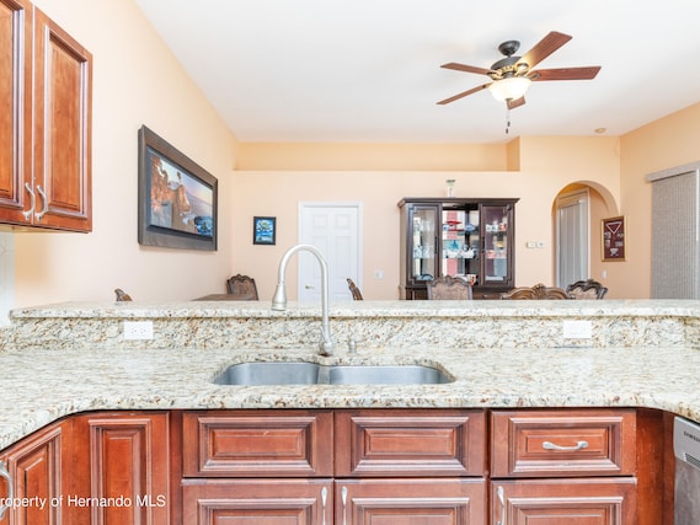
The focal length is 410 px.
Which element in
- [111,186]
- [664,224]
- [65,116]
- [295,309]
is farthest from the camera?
[664,224]

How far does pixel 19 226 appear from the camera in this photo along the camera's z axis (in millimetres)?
1156

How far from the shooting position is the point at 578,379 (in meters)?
1.19

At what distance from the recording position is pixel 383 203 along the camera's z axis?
509 centimetres

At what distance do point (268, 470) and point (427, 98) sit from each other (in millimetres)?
3705

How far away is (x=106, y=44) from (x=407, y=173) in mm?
3619

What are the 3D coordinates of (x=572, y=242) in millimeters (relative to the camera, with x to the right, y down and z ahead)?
(3310, -294, 6181)

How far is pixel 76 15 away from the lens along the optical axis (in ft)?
6.01

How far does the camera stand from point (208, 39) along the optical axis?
9.30 feet

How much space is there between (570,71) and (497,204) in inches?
79.8

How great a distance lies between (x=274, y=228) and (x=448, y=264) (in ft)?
7.06

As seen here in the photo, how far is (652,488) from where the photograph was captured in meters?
1.08

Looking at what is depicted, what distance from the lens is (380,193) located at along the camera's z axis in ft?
16.7

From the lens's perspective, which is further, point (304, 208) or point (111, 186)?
point (304, 208)

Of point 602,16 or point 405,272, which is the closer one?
point 602,16

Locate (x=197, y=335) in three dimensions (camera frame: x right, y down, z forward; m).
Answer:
(-0.59, 0.28, 1.55)

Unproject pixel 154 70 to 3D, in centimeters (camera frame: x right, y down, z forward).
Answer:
(-131, -128, 267)

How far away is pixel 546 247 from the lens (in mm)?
5103

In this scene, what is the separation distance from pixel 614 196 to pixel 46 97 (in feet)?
19.1

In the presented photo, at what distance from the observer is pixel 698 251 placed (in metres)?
4.20

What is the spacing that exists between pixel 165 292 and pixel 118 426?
2014mm

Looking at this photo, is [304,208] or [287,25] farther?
[304,208]

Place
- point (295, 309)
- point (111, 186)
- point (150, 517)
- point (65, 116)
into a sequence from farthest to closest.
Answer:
point (111, 186)
point (295, 309)
point (65, 116)
point (150, 517)
